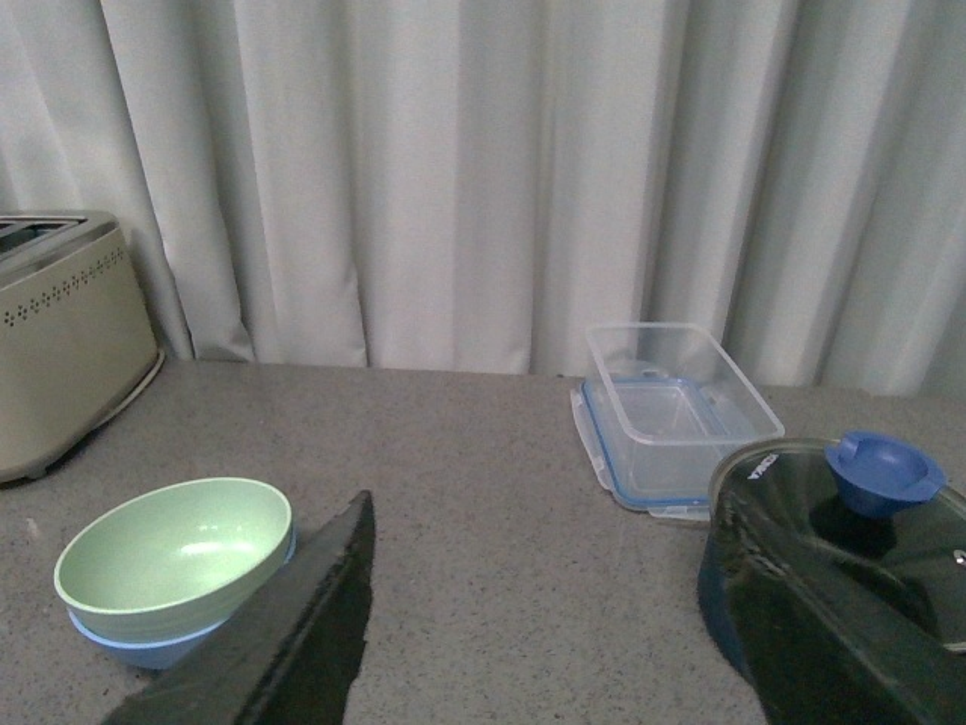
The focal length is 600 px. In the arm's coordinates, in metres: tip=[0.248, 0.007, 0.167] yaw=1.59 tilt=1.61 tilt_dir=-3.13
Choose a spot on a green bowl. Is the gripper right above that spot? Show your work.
Green bowl: pixel (169, 562)
Where the gripper would land: below the image
Offset right in the image ~ -0.234 m
Offset up in the image ~ 0.231 m
Image right, in the arm's axes = (cos(yaw), sin(yaw)) = (cos(1.59), sin(1.59)) = (-0.019, 1.000)
Image up, in the arm's axes = (-sin(yaw), cos(yaw)) = (-1.000, -0.019)
Move = offset right * image right + offset up * image up = -0.234 * (-0.019, 1.000) + 0.231 * (-1.000, -0.019) = (-0.227, -0.238) m
Goal = tip + move = (0.248, 0.007) + (-0.227, -0.238) = (0.021, -0.231) m
Distance to move = sqrt((-0.227)**2 + (-0.238)**2) = 0.329 m
Lined up (within 0.02 m)? 0.329 >= 0.02, so no
